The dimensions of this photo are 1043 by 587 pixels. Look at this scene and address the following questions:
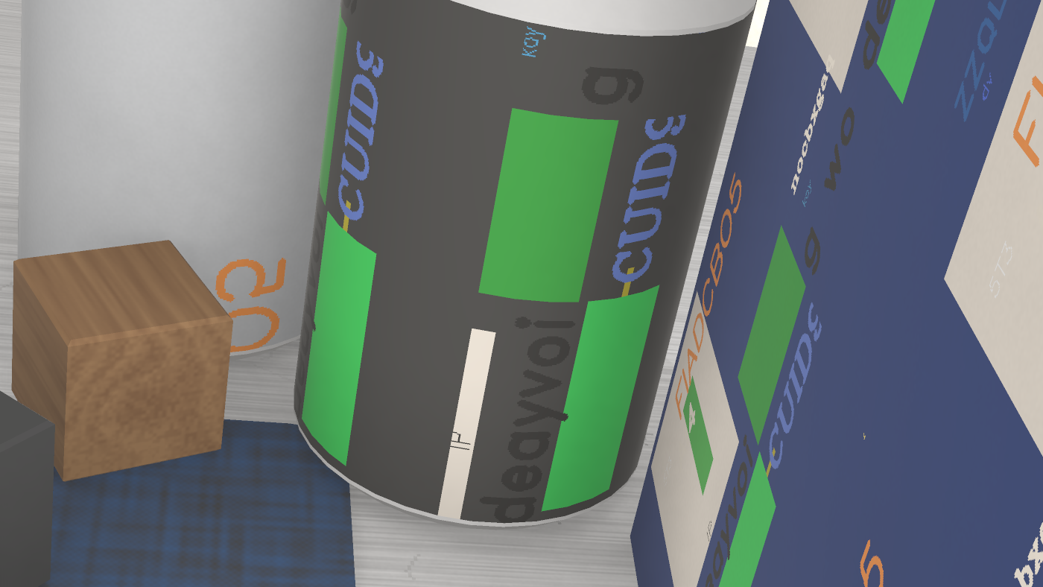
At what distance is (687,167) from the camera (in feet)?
0.914

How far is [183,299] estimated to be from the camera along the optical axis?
301 mm

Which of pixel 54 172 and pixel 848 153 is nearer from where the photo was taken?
pixel 848 153

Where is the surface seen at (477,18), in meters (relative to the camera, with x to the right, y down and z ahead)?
(-0.007, -0.044, 0.254)

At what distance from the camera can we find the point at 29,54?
0.321 metres

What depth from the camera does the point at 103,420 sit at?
11.61 inches

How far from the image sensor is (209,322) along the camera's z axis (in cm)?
29.7

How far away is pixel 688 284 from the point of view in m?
0.414

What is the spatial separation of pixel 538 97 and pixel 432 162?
23mm

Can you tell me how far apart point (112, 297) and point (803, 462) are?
0.145m

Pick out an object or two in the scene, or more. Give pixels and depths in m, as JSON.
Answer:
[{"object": "cube", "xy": [120, 356], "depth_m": 0.290}]

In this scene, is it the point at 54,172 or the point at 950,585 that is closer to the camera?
the point at 950,585

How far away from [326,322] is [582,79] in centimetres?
7.5

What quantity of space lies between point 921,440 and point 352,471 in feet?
0.507

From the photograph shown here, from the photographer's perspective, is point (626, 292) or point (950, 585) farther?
point (626, 292)

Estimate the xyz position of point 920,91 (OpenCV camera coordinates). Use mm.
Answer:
(47, -24, 186)

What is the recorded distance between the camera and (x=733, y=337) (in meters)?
0.256

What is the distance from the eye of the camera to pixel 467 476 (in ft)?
0.971
